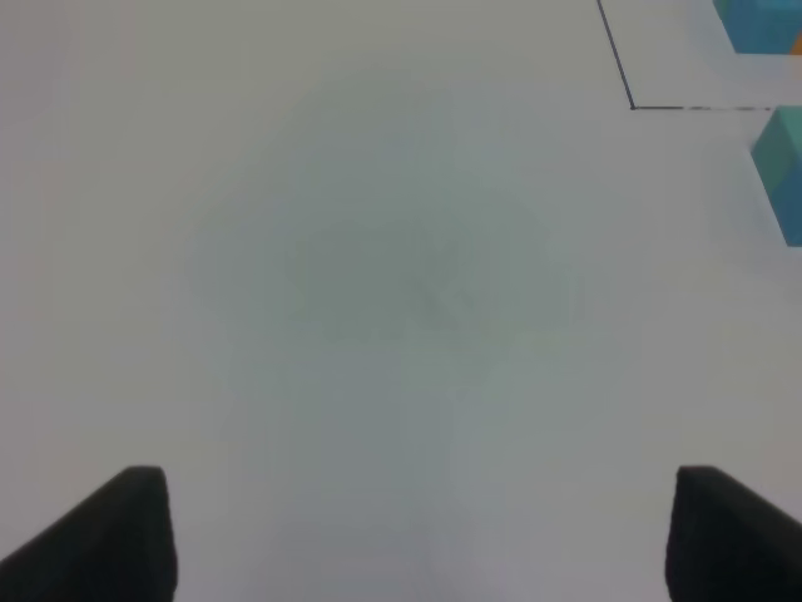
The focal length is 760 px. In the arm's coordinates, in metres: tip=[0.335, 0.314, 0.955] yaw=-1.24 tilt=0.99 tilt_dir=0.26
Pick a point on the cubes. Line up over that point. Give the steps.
Cubes: at (783, 169)
Going straight down, the gripper lands: below the image
Offset right in the image ≈ 0.255 m
Offset up in the image ≈ 0.286 m
Image right, in the arm's axes = (cos(yaw), sin(yaw)) = (cos(-1.24), sin(-1.24)) = (0.325, -0.946)
Image up, in the arm's axes = (-sin(yaw), cos(yaw)) = (0.946, 0.325)
Move = offset right × image right + offset up × image up = 0.255 × (0.325, -0.946) + 0.286 × (0.946, 0.325) = (0.353, -0.148) m
Goal = tip + move = (0.335, 0.314) + (0.353, -0.148) = (0.688, 0.166) m
Distance to move = √(0.353² + (-0.148)²) = 0.383 m
Already lined up (within 0.02 m)? 0.383 ≥ 0.02, so no
